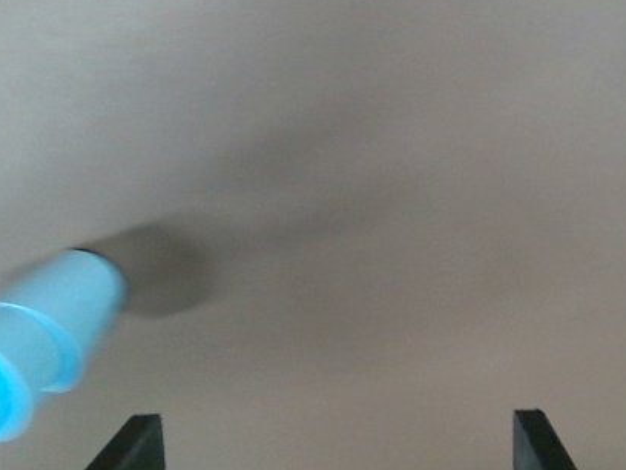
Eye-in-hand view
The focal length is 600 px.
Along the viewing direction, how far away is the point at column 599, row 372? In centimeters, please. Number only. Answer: 43
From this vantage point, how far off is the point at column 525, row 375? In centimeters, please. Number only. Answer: 44
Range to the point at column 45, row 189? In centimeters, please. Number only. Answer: 45
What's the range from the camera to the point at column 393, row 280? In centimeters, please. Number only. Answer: 43
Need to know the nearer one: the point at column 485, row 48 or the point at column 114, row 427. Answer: point at column 485, row 48
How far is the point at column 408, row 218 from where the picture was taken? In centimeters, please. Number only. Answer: 40
